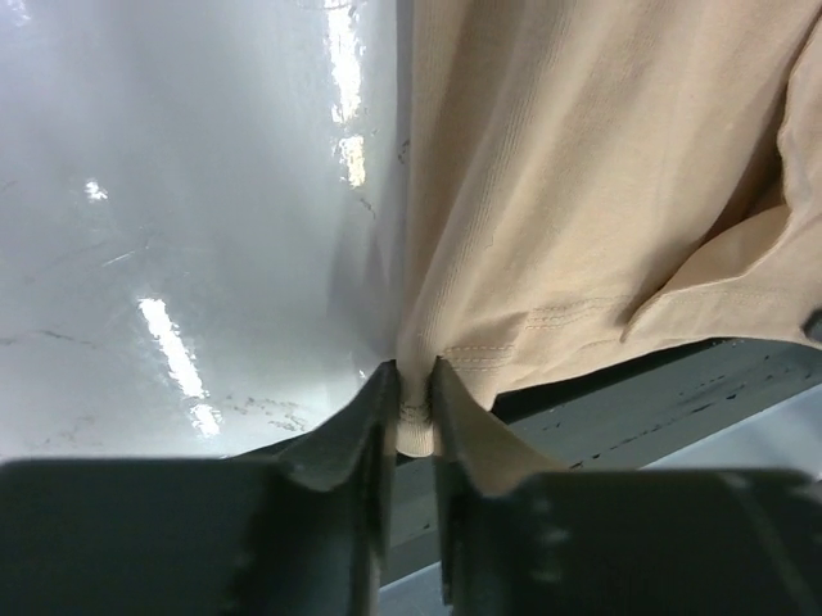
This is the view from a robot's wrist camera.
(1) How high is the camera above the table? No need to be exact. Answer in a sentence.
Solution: It's 95 mm up.
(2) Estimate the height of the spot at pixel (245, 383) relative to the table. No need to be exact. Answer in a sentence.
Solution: It's 0 mm up.
